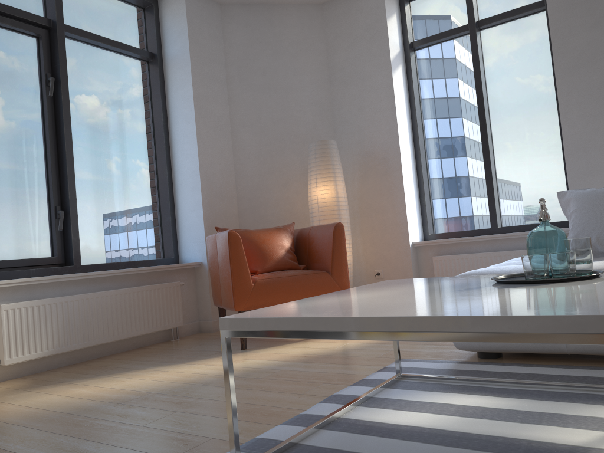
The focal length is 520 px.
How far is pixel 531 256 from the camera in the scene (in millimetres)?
1572

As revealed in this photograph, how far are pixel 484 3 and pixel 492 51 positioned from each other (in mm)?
443

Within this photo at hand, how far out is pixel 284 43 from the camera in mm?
5010

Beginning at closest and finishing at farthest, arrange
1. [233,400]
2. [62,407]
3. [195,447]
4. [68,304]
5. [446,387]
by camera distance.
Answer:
[233,400] → [195,447] → [446,387] → [62,407] → [68,304]

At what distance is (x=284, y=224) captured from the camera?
4.90 metres

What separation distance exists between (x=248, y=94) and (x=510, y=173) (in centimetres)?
248

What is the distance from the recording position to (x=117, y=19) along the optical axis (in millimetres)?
4504

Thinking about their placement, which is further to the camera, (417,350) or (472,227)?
(472,227)

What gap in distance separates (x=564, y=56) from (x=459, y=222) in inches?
64.0

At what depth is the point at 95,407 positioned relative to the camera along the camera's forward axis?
7.63 feet

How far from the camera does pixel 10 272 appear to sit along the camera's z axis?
3426 millimetres

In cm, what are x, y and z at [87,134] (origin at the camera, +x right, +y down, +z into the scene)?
(-170, -73, 414)

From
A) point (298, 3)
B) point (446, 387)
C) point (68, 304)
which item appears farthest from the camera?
point (298, 3)

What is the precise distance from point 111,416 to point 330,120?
3557 mm

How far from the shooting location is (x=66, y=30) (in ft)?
13.2

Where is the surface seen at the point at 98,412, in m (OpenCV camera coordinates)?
(-0.87, 0.80, 2.24)

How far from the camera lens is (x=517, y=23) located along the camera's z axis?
454cm

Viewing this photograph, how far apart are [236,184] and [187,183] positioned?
49 centimetres

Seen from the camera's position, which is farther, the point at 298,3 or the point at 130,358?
the point at 298,3

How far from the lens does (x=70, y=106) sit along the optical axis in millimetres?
4045

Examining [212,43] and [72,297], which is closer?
[72,297]

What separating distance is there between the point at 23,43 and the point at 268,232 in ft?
7.35

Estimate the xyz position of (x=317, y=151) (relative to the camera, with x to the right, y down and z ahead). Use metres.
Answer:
(0.13, -0.64, 4.52)
